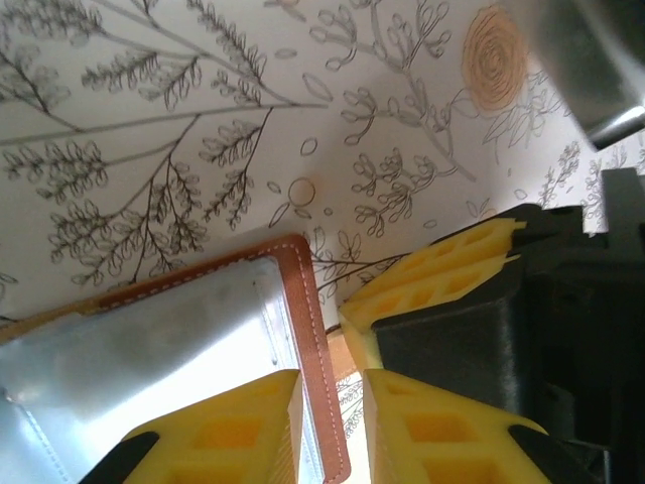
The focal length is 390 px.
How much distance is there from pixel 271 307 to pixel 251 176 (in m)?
0.04

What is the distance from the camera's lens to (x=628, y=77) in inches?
2.39

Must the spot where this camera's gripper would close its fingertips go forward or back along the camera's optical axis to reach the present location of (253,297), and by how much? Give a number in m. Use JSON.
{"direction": "forward", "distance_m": 0.018}

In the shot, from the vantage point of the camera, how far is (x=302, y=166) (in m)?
0.12

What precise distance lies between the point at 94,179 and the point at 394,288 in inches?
3.35

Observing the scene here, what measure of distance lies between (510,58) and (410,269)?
0.316 feet

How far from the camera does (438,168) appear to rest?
150 millimetres

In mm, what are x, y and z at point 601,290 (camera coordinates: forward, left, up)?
(73, -52, -9)

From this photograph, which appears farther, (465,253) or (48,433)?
(465,253)

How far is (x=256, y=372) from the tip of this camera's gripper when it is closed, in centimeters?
3.3

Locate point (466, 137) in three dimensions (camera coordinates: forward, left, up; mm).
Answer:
(153, -55, 41)

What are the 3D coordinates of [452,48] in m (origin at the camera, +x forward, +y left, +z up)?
(0.139, -0.045, 0.069)

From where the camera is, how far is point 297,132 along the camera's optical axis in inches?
4.56

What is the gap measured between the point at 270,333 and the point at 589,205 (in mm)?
197

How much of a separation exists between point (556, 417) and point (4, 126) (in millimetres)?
135

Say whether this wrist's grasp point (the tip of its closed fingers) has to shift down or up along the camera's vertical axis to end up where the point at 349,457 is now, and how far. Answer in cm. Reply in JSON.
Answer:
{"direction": "down", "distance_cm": 5.2}

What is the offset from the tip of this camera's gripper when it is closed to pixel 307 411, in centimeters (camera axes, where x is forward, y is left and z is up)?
(4.3, 0.8, -2.5)

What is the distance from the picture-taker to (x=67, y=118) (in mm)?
86

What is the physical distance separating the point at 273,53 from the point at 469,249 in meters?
0.08

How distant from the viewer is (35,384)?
88mm

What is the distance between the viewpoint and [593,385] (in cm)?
8.0

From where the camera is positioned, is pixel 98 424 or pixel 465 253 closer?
pixel 98 424

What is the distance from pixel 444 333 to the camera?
0.285 ft

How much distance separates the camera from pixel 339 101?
12.1 cm
